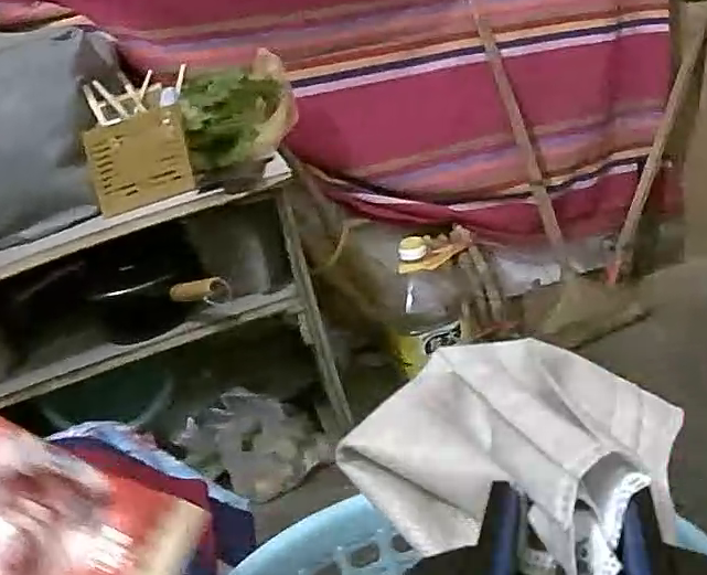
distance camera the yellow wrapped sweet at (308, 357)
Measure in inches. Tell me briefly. The camera can't see the yellow wrapped sweet from here.
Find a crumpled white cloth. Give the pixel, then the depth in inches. (520, 448), 4.8 in
